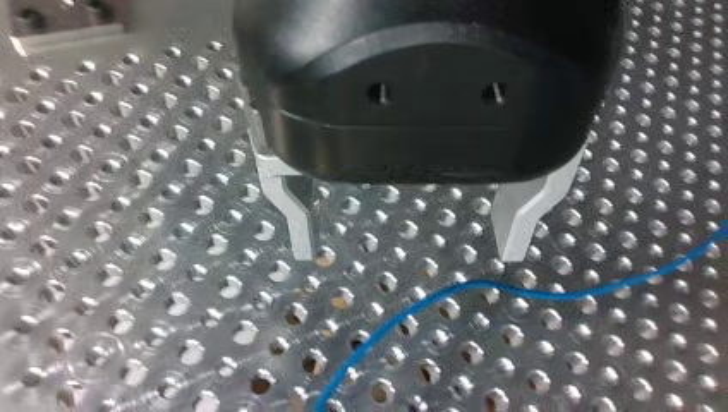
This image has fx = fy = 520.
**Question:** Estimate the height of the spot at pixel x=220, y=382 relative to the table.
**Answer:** Its height is 0.0 inches.

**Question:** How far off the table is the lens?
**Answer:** It's 7.8 inches up.

